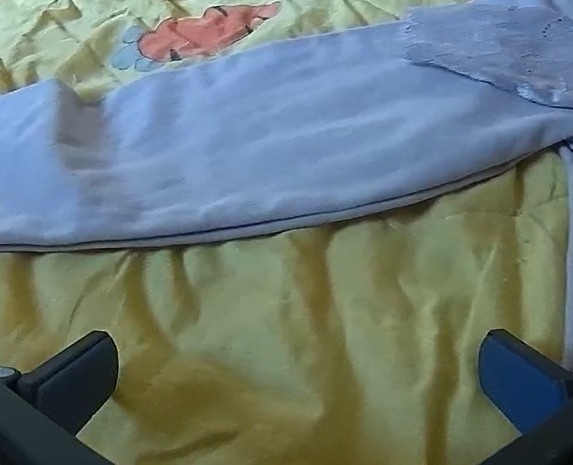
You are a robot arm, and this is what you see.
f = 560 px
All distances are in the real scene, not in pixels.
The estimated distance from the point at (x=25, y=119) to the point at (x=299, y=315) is 15 cm.
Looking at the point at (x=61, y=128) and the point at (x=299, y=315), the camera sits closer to the point at (x=299, y=315).
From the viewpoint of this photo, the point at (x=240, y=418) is 14 cm away.
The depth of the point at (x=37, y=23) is 30 cm.
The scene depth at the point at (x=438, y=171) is 19 cm.
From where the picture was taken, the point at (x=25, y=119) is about 22 cm away.
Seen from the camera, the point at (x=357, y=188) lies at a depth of 19 cm.
